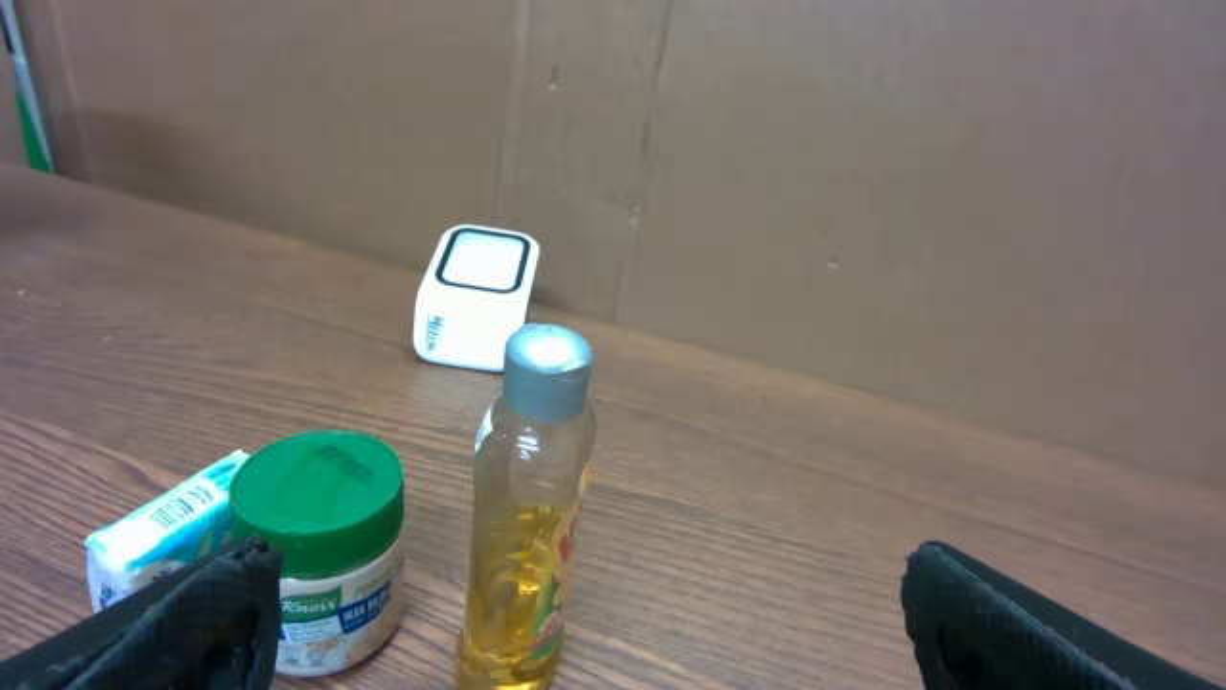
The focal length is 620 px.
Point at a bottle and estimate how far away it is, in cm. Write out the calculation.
Pixel: (539, 428)
Edges: (475, 502), (577, 517)
Apparent size = √((577 - 475)² + (517 - 502)²) = 103 px
Real size ≈ 3.9 cm
Distance from the camera = focal length · real size / apparent size = 620 · 3.9 / 103 = 23.5 cm
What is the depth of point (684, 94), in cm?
56.2
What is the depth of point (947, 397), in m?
0.59
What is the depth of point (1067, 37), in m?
0.47
